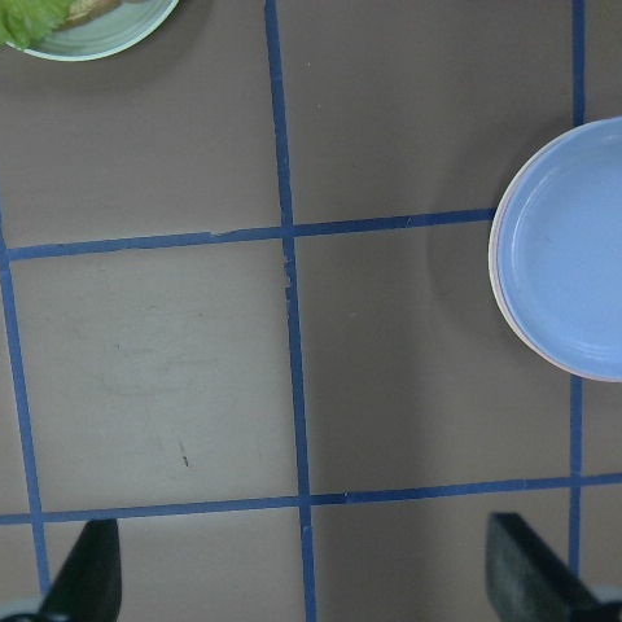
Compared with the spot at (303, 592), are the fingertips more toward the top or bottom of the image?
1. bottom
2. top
2. top

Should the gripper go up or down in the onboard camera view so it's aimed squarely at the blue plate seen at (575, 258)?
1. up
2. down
1. up

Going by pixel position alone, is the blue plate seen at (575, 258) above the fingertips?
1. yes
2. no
1. yes

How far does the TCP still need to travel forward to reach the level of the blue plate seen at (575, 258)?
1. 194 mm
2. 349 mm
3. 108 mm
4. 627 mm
2. 349 mm

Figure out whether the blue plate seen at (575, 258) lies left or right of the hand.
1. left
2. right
2. right

